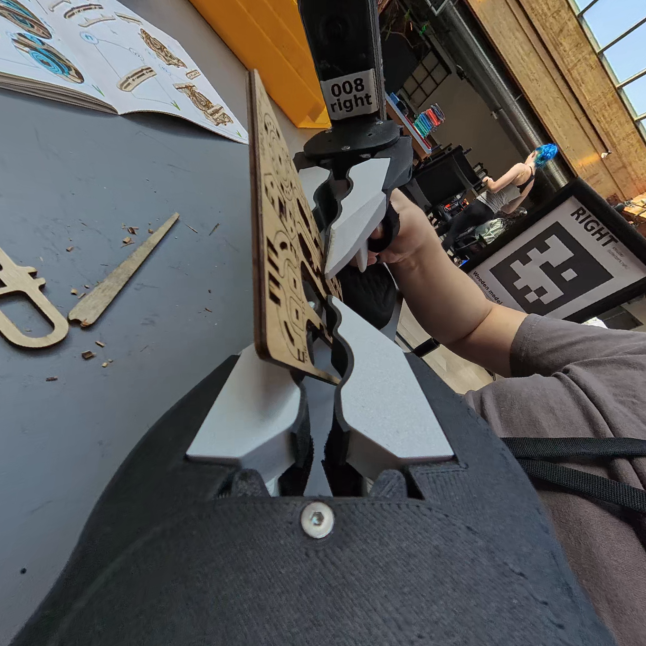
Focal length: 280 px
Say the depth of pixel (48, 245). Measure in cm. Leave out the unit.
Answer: 12.2
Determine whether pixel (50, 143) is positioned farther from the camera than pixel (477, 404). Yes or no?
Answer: No
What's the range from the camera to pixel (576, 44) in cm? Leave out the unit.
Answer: 464.0
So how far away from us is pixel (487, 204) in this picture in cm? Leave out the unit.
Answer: 303.1
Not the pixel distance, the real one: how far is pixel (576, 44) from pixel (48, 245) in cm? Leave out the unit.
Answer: 777.7
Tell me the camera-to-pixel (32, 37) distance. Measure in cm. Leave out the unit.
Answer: 16.2
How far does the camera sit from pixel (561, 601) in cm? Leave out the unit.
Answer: 4.3
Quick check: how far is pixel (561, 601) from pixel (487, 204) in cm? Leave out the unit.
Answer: 371.9
